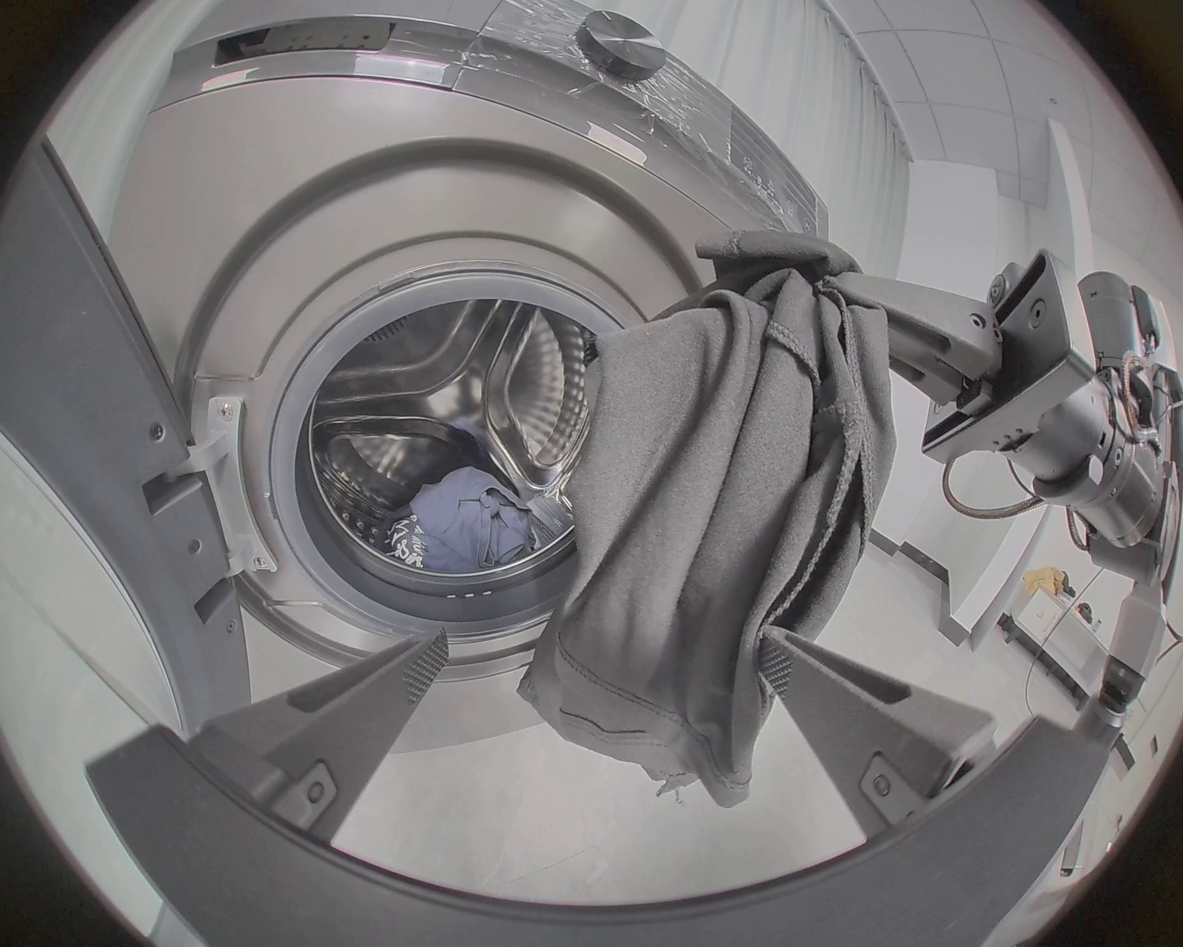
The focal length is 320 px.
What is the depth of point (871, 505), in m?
0.086
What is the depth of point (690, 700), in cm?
11.1
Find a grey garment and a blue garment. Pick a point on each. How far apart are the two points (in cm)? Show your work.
Grey garment: at (713, 493), depth ~ 10.4 cm
Blue garment: at (469, 524), depth ~ 39.0 cm
Difference in the image plane ~ 20.6 cm
Depth difference = 39.0 - 10.4 = 28.6 cm
Straight-line distance = sqrt(difference in the image plane**2 + depth difference**2) = sqrt(20.6**2 + 28.6**2) = 35.2 cm
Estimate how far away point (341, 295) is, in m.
0.135
